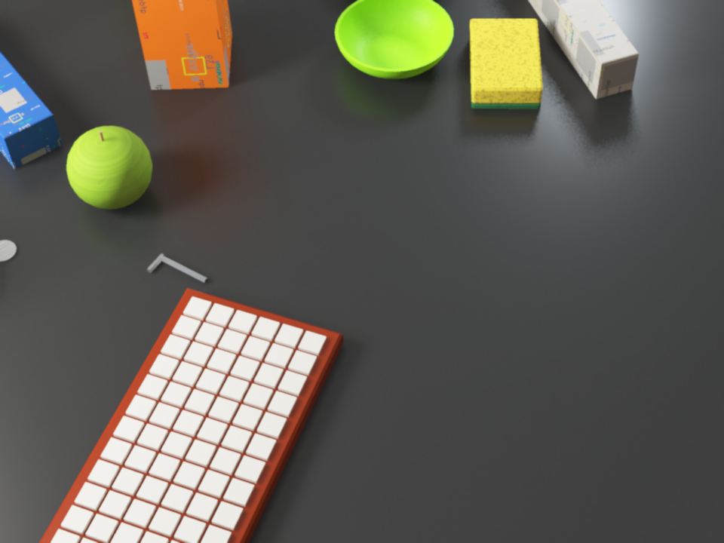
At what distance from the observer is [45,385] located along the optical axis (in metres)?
0.96

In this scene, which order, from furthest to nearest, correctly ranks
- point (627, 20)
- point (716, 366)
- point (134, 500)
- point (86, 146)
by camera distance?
1. point (627, 20)
2. point (86, 146)
3. point (716, 366)
4. point (134, 500)

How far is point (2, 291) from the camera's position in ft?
3.35

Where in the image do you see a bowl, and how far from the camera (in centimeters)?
[394,36], 118.7 centimeters

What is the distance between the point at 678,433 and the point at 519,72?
1.191 feet

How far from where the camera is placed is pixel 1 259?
1039 millimetres

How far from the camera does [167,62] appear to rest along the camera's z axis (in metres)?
1.13

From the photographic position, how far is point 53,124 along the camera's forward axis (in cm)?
109.7

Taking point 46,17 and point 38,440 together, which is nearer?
point 38,440

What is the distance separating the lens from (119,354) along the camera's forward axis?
0.98 m

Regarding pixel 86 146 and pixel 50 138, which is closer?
pixel 86 146

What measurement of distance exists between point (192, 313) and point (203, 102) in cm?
24.6

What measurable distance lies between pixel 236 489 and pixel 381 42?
477 mm

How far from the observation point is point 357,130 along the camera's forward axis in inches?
44.10

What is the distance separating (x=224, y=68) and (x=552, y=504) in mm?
491

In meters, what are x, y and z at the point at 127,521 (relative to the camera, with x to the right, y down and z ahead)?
(-0.159, 0.170, 0.877)

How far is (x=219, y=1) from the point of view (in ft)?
3.62

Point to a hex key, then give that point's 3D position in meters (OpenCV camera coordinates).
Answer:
(176, 266), at (-0.147, -0.004, 1.027)

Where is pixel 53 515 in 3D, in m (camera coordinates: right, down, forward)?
(-0.214, 0.170, 0.898)
